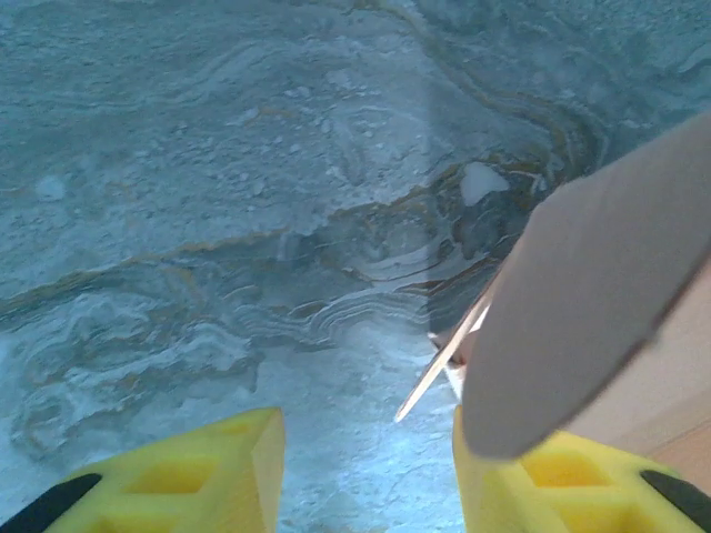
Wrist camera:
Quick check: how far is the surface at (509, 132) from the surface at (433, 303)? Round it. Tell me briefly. Roughly 8 cm.
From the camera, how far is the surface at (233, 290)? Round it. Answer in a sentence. It's about 18 cm away.
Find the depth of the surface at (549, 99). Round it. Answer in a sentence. That's 19 cm.
